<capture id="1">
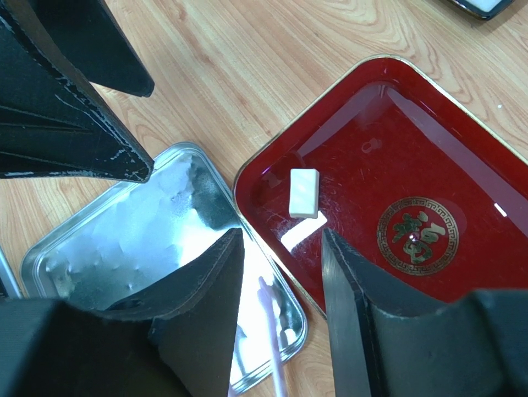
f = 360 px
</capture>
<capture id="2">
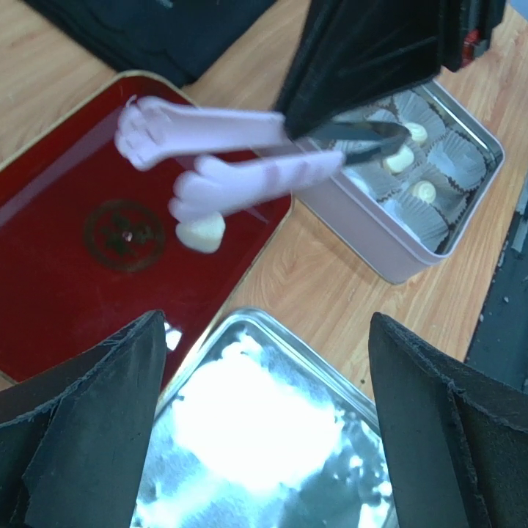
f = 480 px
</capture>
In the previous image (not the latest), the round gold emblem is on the right.
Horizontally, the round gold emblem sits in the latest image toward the left.
